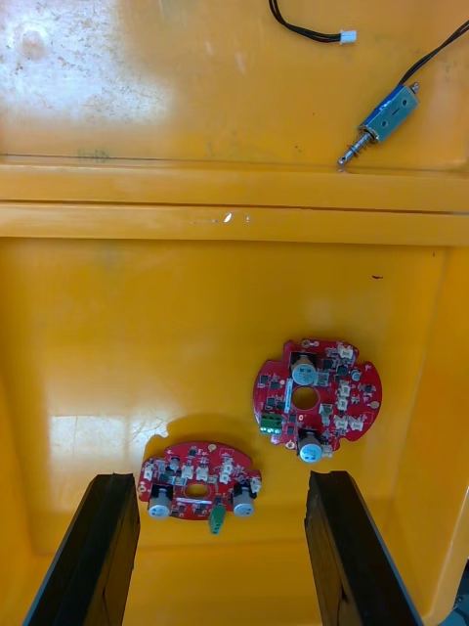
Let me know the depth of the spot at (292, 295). 25.9 cm.
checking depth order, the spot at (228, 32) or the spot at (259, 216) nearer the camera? The spot at (259, 216).
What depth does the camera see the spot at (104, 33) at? 20.2 cm.
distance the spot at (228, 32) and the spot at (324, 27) 5.3 cm.
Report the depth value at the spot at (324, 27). 20.9 cm.
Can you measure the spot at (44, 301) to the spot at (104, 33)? 15.9 cm.
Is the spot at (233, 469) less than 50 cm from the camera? Yes.
